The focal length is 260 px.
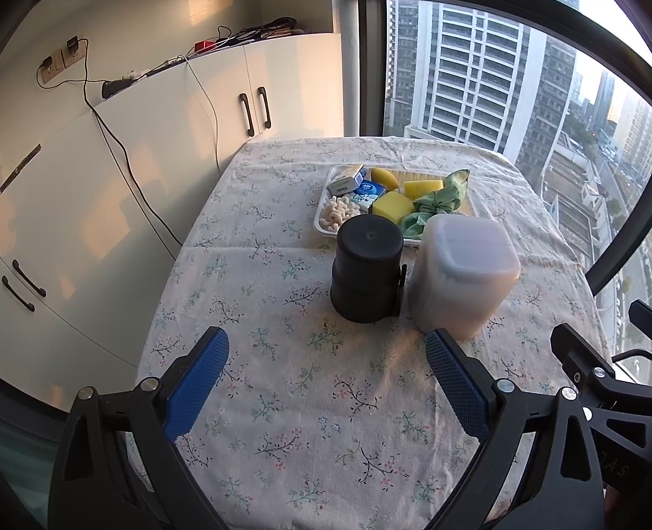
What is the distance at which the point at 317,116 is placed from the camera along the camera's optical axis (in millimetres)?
783

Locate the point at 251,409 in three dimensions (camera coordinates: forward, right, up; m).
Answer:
(0.259, -0.086, -0.168)

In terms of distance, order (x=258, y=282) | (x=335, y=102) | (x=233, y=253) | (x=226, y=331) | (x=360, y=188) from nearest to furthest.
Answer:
1. (x=226, y=331)
2. (x=258, y=282)
3. (x=233, y=253)
4. (x=360, y=188)
5. (x=335, y=102)

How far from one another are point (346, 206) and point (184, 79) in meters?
0.47

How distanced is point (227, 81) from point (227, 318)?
0.55m

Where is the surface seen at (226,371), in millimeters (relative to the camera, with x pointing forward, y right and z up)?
(288, -124, -134)

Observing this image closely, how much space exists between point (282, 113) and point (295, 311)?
24.26 inches

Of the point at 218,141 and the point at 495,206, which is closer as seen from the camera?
the point at 495,206

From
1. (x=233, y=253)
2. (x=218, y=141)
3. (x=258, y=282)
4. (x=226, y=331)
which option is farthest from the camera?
(x=218, y=141)

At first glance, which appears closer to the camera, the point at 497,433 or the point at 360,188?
the point at 497,433

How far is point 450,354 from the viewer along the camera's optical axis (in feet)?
0.31

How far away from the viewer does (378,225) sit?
0.27 m

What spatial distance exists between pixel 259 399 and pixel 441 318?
0.23 meters

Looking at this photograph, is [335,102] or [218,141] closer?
[218,141]

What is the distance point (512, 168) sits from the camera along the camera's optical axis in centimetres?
54.9

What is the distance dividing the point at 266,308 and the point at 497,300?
28.7 cm

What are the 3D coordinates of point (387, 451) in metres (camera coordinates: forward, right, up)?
(0.222, 0.066, -0.204)

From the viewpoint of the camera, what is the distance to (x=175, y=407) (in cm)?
6.6

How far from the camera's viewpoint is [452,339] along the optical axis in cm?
10.2

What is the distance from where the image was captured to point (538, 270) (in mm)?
349

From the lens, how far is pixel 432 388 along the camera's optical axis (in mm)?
263

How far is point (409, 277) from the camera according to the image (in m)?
0.36

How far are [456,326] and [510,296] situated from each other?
0.473 ft
